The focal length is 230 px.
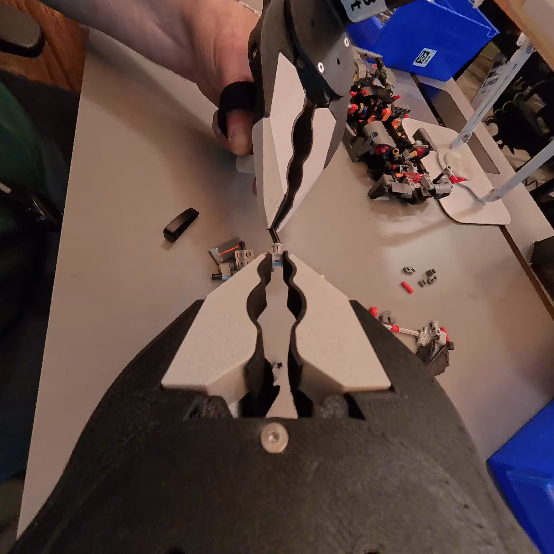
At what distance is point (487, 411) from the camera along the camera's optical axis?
240 mm

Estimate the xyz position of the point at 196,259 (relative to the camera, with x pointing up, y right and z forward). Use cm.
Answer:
(1.6, -7.1, 20.5)

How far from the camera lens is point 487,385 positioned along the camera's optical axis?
25.3cm

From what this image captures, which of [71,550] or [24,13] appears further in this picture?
[24,13]

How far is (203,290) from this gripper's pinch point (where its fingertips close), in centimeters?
8.1

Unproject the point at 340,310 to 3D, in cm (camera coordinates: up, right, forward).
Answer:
(-1.3, 2.4, 8.9)

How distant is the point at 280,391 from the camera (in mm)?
185

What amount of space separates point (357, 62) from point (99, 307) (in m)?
0.439

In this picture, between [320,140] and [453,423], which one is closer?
[453,423]

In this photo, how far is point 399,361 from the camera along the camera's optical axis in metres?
0.070

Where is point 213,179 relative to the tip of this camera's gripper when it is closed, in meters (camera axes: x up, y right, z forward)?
(0.088, -0.067, 0.091)

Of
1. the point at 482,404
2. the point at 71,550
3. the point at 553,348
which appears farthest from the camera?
the point at 553,348

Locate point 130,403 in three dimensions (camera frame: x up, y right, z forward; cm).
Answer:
(-3.2, -3.7, 5.9)

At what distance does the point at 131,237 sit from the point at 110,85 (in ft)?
0.611

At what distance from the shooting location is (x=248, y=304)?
92 mm

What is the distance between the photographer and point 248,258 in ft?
0.660

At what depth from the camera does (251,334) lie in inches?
3.11

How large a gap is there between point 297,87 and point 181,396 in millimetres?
182

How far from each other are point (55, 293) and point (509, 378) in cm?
44.8

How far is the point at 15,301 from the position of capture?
0.619 ft

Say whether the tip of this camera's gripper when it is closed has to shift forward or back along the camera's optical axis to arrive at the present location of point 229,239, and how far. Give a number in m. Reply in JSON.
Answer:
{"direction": "forward", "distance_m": 0.071}

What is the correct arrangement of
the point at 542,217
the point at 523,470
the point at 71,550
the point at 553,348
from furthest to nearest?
the point at 542,217, the point at 553,348, the point at 523,470, the point at 71,550

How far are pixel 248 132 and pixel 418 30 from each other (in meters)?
0.538

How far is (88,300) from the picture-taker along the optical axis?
168 mm

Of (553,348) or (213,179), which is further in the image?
(553,348)

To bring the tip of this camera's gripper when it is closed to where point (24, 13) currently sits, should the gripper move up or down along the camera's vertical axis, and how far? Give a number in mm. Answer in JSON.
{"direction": "up", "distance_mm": 353}

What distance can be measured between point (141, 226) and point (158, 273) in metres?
0.047
